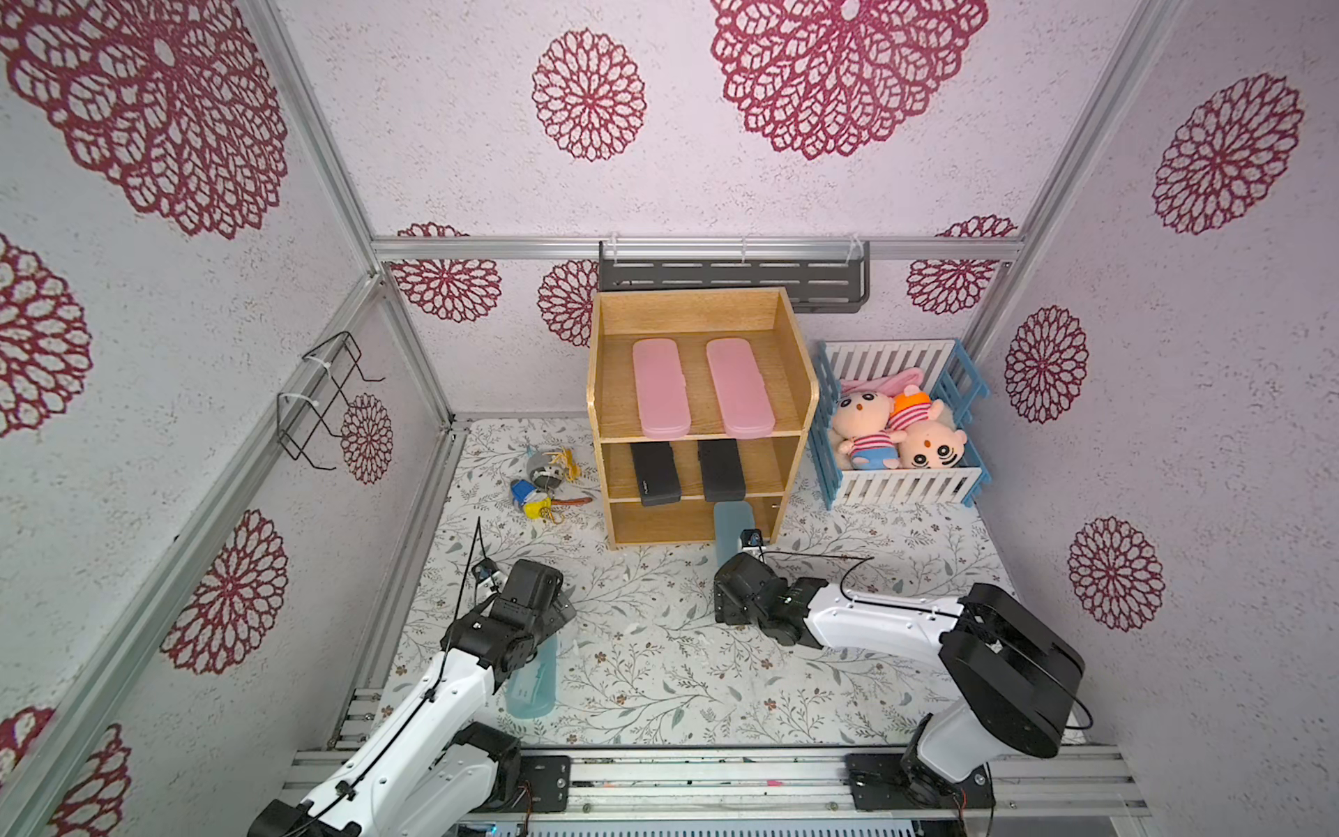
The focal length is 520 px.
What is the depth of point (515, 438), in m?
1.200
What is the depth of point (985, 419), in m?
1.114
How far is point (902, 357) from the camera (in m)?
1.117
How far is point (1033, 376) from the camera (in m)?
0.967
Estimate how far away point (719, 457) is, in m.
0.926
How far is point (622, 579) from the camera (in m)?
0.972
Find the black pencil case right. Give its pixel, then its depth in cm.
(724, 454), 92.5 cm
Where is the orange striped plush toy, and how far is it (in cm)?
(925, 438), 101.5 cm
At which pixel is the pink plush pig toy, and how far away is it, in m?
(861, 412), 1.031 m
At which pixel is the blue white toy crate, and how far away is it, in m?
(953, 377), 1.154 m
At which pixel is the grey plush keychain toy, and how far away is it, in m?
(545, 476), 1.057 m
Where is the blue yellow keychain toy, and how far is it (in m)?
(536, 504), 1.032 m
